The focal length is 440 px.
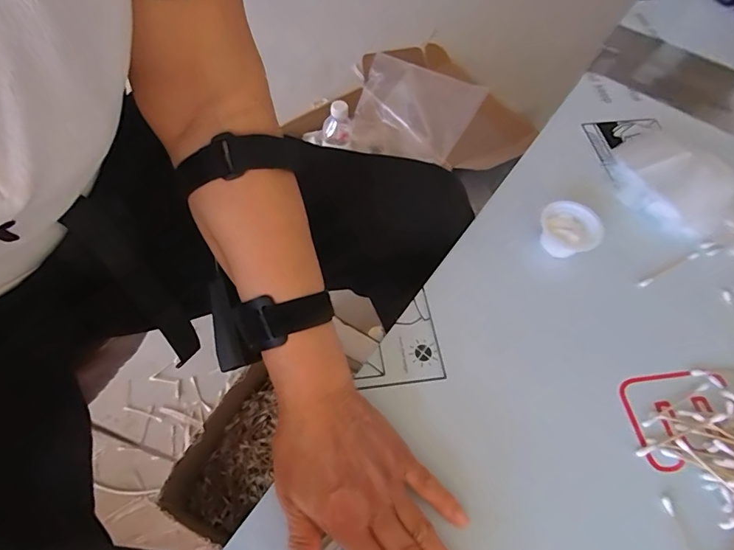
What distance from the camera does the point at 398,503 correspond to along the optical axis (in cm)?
29.9

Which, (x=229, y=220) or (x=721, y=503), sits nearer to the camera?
(x=229, y=220)

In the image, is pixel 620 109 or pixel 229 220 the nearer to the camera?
pixel 229 220

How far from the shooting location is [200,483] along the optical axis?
67.2cm

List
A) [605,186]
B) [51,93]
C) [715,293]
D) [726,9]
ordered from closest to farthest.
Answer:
[51,93] < [715,293] < [605,186] < [726,9]

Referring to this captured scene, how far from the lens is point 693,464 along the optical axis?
1.121ft

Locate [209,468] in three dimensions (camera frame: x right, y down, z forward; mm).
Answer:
(-248, 304, 678)

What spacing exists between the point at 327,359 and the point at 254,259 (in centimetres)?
8.3

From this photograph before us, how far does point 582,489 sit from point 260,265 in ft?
0.938

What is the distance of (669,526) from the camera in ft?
1.067

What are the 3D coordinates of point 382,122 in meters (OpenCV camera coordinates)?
(0.033, -0.358, 1.044)

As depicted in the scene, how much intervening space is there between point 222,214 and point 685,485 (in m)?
0.382

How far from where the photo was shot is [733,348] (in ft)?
1.291

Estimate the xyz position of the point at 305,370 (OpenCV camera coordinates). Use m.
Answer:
(-0.042, 0.064, 0.293)

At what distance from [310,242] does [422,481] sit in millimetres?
184

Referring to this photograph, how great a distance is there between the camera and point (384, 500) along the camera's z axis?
11.65 inches

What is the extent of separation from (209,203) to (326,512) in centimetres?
21.1

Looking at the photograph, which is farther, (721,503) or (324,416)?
(721,503)

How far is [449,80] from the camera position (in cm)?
101.6

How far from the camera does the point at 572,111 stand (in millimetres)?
553

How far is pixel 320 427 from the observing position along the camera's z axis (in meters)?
0.292

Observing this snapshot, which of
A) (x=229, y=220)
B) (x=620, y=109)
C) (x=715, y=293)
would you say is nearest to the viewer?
(x=229, y=220)

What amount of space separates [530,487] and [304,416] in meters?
0.183
